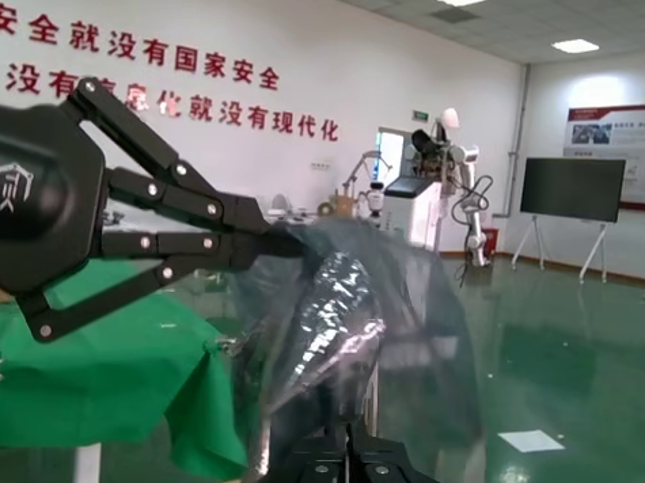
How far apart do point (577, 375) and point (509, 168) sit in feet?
15.53

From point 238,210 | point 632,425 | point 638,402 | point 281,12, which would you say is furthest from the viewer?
point 281,12

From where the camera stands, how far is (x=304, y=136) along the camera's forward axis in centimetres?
617.7

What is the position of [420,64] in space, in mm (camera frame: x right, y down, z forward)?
(1251, -2270, 6785)

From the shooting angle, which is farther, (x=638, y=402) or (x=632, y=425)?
(x=638, y=402)

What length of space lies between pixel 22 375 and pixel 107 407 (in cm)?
14.8

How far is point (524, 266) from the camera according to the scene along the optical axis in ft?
22.62

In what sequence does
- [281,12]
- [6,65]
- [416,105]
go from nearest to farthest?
[6,65], [281,12], [416,105]

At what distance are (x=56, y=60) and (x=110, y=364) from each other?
488.7 centimetres

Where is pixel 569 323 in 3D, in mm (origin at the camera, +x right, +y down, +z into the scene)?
(2074, 690, 4477)

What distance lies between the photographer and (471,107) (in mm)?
7226

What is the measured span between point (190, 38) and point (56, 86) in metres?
1.39

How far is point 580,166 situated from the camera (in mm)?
6306

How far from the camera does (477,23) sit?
20.610ft

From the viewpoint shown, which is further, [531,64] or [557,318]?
[531,64]

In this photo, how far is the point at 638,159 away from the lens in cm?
626.6

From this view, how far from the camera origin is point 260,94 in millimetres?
5845

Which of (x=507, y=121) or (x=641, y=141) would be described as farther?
(x=507, y=121)

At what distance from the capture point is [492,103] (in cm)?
738.5

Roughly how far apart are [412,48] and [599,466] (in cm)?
557.6

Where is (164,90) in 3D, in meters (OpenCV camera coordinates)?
(-1.596, -1.534, 5.339)

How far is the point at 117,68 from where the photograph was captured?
16.725 feet

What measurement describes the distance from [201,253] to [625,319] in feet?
17.60
